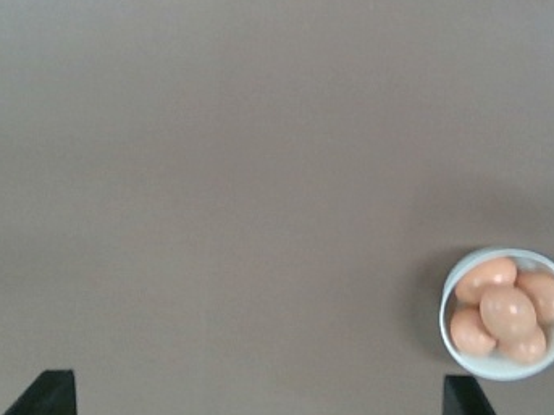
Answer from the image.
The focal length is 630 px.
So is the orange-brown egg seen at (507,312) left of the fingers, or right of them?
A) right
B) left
A
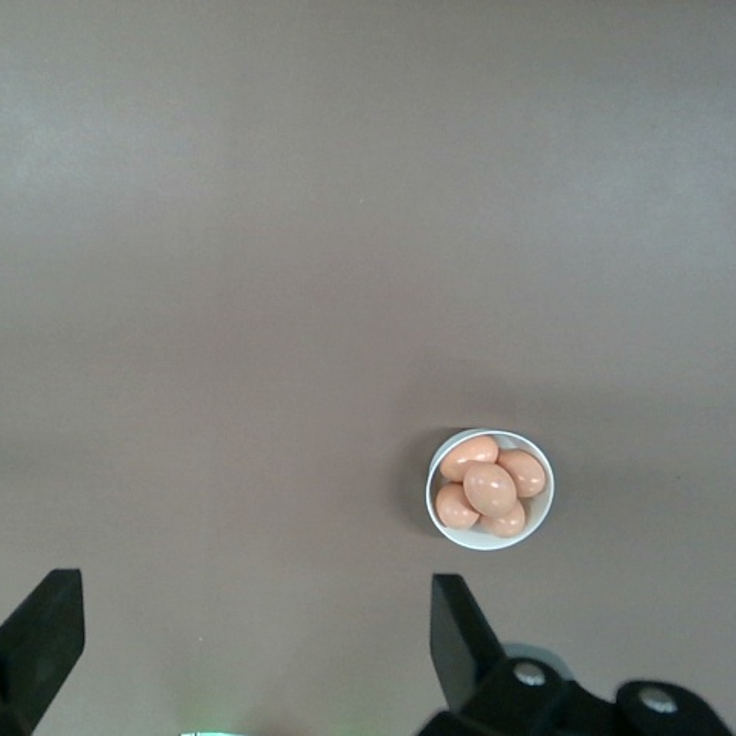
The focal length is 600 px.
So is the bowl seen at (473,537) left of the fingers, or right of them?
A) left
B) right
B
